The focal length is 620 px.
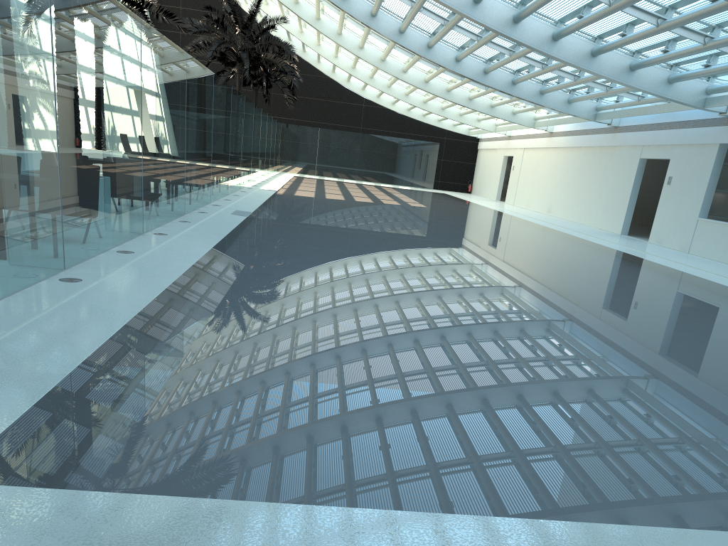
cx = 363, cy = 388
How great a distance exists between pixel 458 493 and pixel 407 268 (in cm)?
630

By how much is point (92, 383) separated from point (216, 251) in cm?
506

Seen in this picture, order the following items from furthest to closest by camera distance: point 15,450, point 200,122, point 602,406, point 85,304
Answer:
point 200,122 → point 85,304 → point 602,406 → point 15,450

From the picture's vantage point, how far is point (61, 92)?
18.3 ft

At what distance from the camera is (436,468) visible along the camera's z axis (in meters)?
3.05

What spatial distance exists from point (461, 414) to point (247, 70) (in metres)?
24.0

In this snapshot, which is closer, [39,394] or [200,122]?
[39,394]

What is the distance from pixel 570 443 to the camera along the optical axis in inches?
139

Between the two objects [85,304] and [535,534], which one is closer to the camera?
[535,534]

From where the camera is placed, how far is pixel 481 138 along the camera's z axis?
122 feet

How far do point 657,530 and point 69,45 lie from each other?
6.22m

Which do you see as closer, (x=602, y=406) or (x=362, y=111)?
(x=602, y=406)

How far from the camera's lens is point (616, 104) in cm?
1845

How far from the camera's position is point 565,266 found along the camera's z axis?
35.7 ft

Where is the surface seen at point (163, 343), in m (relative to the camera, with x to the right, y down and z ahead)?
(-1.42, -0.32, 4.39)

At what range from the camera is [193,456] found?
2892mm

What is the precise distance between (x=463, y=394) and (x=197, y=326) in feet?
7.16

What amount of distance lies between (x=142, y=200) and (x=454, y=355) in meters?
5.63

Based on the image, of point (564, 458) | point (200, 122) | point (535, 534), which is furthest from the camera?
point (200, 122)

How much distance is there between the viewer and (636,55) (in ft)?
45.4

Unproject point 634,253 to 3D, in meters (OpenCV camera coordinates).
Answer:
(6.34, -3.16, 14.54)

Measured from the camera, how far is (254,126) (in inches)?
855

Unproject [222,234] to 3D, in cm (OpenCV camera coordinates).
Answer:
(-223, -241, 974)
